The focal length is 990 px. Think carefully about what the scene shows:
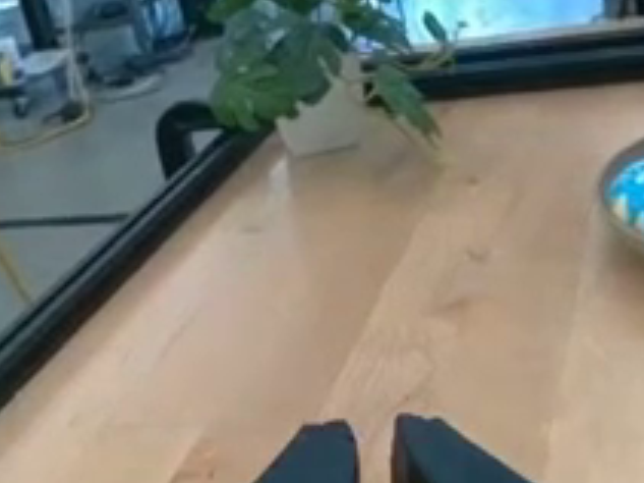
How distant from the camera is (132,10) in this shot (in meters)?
4.257

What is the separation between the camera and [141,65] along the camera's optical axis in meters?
4.376

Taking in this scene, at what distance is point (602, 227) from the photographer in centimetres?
51.1

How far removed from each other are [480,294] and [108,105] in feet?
12.385

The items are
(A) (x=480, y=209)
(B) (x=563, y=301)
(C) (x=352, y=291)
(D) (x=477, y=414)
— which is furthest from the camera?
(A) (x=480, y=209)

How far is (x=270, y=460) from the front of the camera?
38.2cm

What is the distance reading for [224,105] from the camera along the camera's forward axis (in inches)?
25.64

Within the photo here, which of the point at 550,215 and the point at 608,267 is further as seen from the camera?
the point at 550,215

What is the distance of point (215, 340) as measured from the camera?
47.6 cm

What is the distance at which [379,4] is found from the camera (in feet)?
2.248

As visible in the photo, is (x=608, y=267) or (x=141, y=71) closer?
(x=608, y=267)

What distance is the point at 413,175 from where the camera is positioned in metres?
0.626

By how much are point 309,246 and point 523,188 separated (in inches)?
5.02

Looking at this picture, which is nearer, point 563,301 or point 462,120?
point 563,301

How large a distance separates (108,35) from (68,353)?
4.119 meters

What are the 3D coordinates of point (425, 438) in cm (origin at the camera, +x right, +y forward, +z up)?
(1.0, 9.9, -2.0)

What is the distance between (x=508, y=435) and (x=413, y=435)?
0.924ft

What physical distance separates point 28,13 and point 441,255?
3.887 meters

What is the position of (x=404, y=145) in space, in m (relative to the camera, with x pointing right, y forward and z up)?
(0.055, 0.676, 0.065)

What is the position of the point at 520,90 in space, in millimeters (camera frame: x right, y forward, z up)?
(144, 738, 111)

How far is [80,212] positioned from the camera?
3009 mm

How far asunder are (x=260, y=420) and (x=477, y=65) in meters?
0.438

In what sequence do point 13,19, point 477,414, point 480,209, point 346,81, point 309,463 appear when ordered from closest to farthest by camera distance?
1. point 309,463
2. point 477,414
3. point 480,209
4. point 346,81
5. point 13,19
